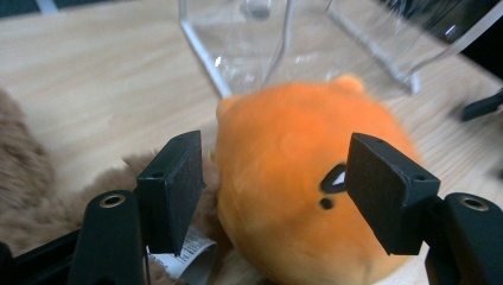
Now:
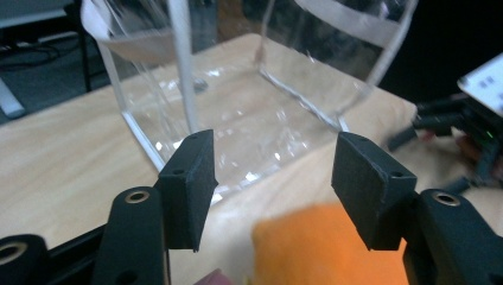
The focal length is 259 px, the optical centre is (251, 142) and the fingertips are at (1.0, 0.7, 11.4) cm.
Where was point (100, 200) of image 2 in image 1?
[153, 102]
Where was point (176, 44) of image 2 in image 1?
out of view
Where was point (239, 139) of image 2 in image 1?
[299, 72]
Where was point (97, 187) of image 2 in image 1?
[152, 89]
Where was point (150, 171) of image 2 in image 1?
[205, 85]
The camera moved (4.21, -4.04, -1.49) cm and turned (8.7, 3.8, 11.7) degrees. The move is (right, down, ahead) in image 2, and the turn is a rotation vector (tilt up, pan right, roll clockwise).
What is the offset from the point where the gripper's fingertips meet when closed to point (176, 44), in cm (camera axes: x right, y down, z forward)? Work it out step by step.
Match in image 1: out of view, so can't triangulate
Estimated depth: about 15.1 cm
Right of the camera = (x - centre x) * depth / focal length = (176 - 251) * 15.1 / 259 = -4.4 cm
Down from the camera = (y - centre y) * depth / focal length = (44 - 142) * 15.1 / 259 = -5.7 cm
From the fingertips = (right, down, depth) - fingertips = (-4.4, -5.7, 15.1) - (1.0, 0.7, 11.4) = (-5.4, -6.4, 3.7) cm
Would the fingertips close on that exact spot? no
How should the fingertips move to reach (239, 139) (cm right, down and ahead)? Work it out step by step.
Match in image 1: (299, 72)
Lens distortion: small
Without the rotation = (299, 72) rotated by (-8.7, -3.8, -11.7) degrees = (270, 107)
Shift in y = 107 - 139 = -32 px
Pixels from centre = 107 - 142 = -35 px
Depth = (focal length * move down - pixels from centre * move ahead) / shift = (259 * (-4.04) - (-35) * (-1.49)) / (-32) = (-1046.36 - 52.15) / (-32) = -1098.51 / (-32) = 34.3 cm
Right of the camera = (x - centre x) * depth / focal length = (239 - 251) * 34.3 / 259 = -1.6 cm
Down from the camera = (y - centre y) * depth / focal length = (139 - 142) * 34.3 / 259 = -0.4 cm
From the fingertips = (right, down, depth) - fingertips = (-1.6, -0.4, 34.3) - (1.0, 0.7, 11.4) = (-2.6, -1.1, 22.9) cm
Would the fingertips close on that exact spot? no
